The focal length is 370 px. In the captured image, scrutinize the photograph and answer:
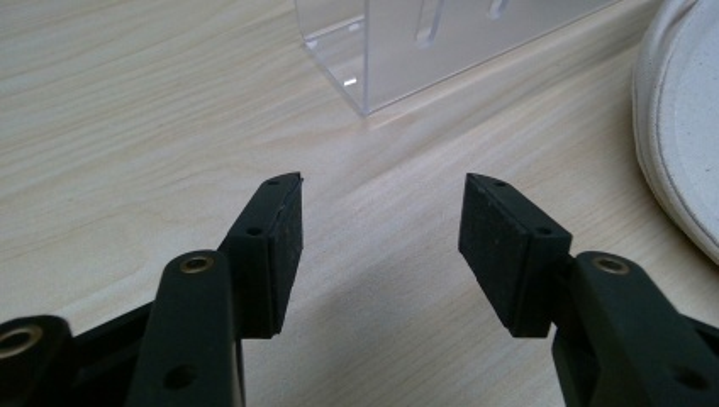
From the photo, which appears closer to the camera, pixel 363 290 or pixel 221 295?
pixel 221 295

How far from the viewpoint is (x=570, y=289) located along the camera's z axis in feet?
0.243

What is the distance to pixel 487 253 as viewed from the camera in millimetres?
94

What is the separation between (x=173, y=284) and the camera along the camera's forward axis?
2.53 inches

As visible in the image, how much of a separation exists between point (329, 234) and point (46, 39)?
0.201 meters

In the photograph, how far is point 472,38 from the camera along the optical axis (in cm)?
16.7

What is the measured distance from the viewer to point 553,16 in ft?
0.621

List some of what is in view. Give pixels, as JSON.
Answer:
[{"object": "brim", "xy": [679, 128]}]

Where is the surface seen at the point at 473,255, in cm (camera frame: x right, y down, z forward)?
(3.2, 1.4, 10.3)

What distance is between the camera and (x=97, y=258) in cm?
13.8

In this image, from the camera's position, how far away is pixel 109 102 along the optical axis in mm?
179

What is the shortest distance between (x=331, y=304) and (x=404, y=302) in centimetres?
2.6

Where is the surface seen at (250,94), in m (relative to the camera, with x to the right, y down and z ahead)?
(-0.054, -0.054, 0.181)

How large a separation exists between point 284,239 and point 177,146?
0.110 m

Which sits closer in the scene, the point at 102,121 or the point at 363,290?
the point at 363,290

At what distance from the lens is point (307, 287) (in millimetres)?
132

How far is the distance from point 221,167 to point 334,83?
6.9 cm

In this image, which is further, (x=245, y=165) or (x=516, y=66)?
(x=516, y=66)
